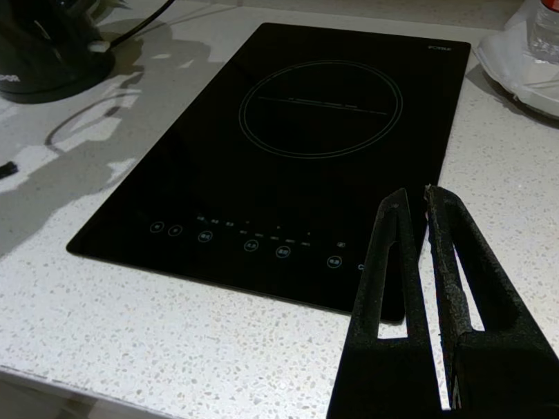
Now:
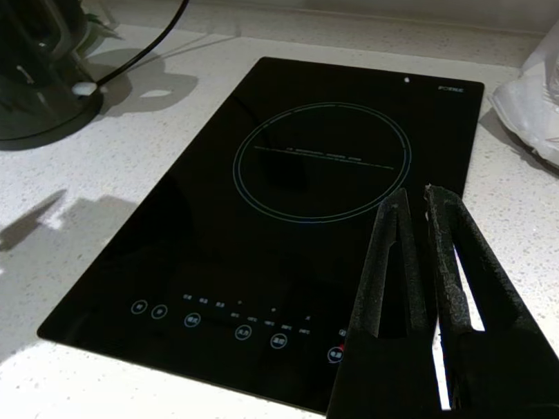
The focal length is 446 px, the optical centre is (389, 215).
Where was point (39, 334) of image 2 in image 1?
[68, 250]
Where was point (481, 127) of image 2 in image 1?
[468, 80]
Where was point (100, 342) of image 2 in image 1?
[122, 255]
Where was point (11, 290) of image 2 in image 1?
[40, 216]
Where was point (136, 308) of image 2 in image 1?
[154, 228]
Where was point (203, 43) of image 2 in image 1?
[207, 12]
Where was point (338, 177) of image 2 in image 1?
[335, 122]
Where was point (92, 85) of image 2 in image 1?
[106, 44]
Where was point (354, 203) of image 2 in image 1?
[350, 143]
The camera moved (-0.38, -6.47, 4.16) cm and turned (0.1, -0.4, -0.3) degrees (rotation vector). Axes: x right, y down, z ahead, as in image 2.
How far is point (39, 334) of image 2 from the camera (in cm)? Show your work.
Same point in image 1: (68, 250)
Lens distortion: small
With the camera's turn undone = (68, 250) rotated by (-0.1, 0.4, 0.3) degrees = (72, 249)
Disparity in y = 249 - 334 = -85 px
Pixels from centre = 249 - 215 = 34 px
Depth = (focal length * move down - pixels from centre * move ahead) / disparity = (446 * (-6.47) - 34 * 4.16) / (-85) = (-2885.62 - 141.44) / (-85) = -3027.06 / (-85) = 35.6 cm
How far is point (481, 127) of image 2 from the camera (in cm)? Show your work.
Same point in image 1: (468, 80)
Lens distortion: small
With the camera's turn undone = (468, 80) rotated by (-0.1, 0.4, 0.3) degrees = (472, 81)
Disparity in y = 81 - 127 = -46 px
Pixels from centre = 81 - 215 = -134 px
Depth = (focal length * move down - pixels from centre * move ahead) / disparity = (446 * (-6.47) - (-134) * 4.16) / (-46) = (-2885.62 - (-557.44)) / (-46) = -2328.18 / (-46) = 50.6 cm
